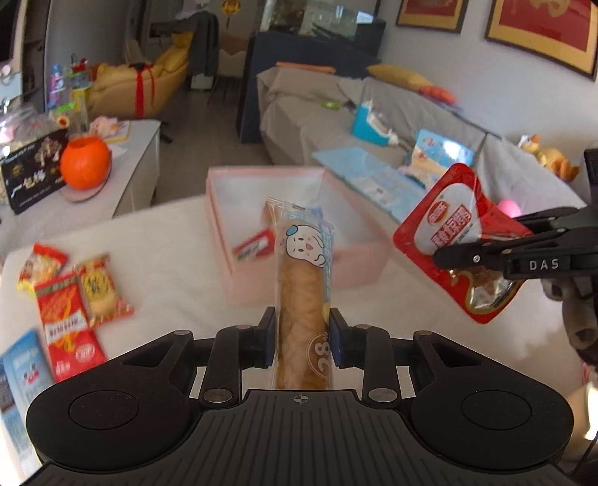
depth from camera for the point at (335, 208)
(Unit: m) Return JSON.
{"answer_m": 0.44}

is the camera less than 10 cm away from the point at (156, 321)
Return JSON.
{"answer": false}

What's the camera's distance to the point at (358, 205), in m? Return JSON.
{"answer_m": 0.39}

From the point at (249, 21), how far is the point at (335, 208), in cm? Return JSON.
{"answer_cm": 541}

